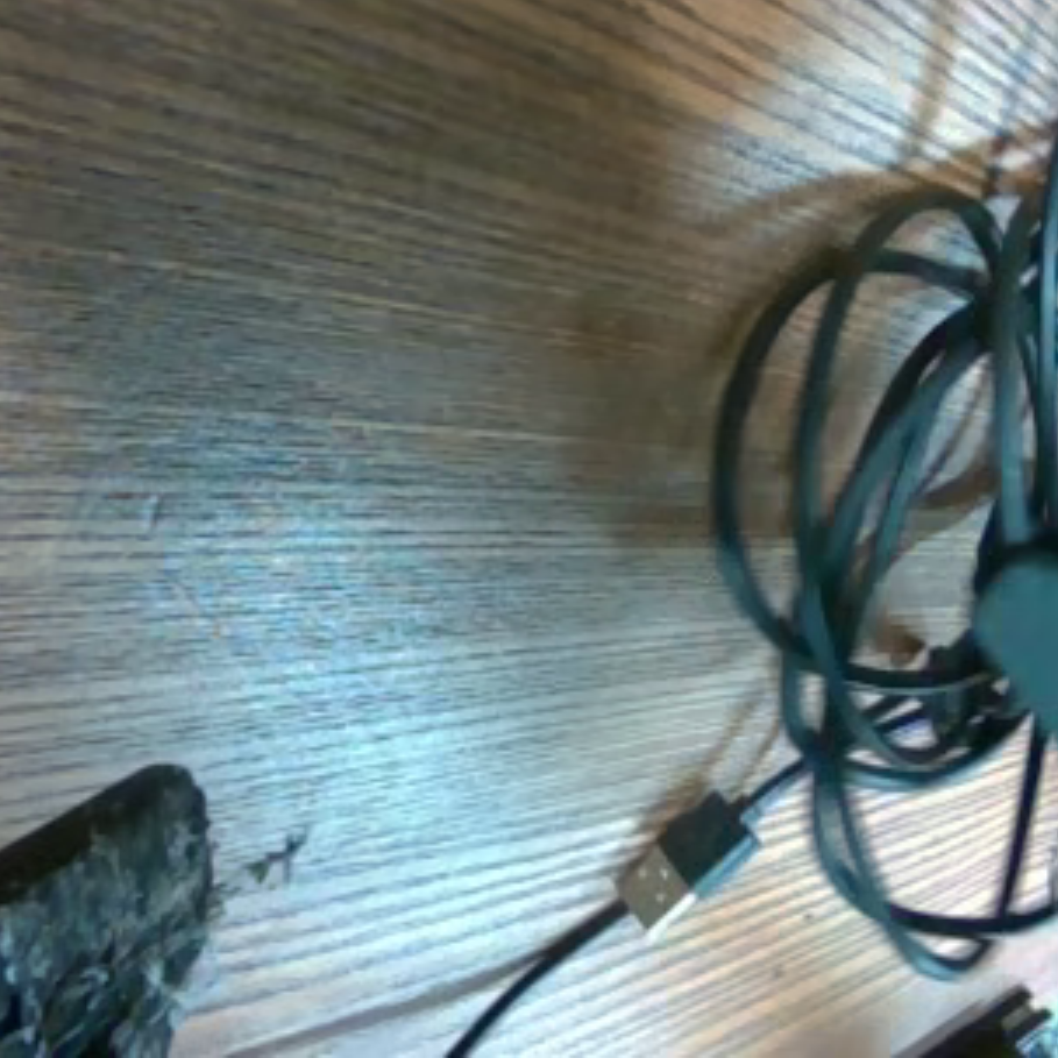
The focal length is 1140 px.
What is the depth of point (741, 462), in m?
0.18
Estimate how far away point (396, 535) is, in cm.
14.0
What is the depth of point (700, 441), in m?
0.17
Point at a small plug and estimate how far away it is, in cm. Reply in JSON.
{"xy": [703, 846], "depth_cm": 23.1}
